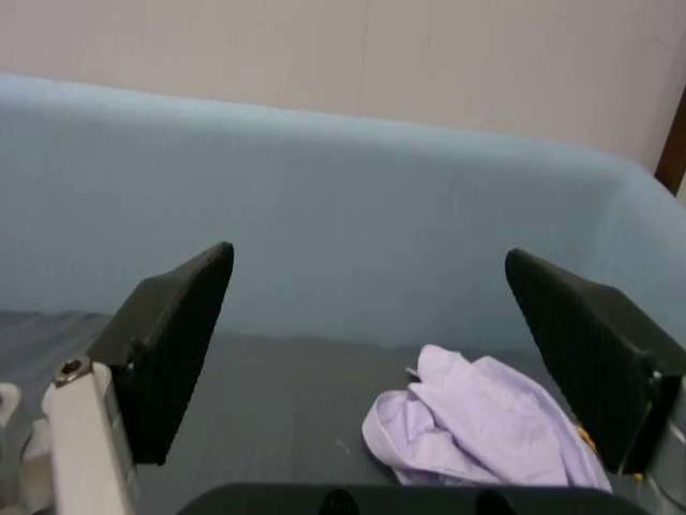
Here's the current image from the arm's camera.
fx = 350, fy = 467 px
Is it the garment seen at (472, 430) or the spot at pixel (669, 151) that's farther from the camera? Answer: The spot at pixel (669, 151)
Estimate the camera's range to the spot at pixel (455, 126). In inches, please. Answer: 28.2 inches
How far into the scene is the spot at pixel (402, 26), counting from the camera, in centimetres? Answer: 66.1 centimetres
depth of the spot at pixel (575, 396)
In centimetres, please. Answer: 9.7 centimetres
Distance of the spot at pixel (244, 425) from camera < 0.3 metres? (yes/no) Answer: No
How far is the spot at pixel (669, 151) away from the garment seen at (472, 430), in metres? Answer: 0.657 metres
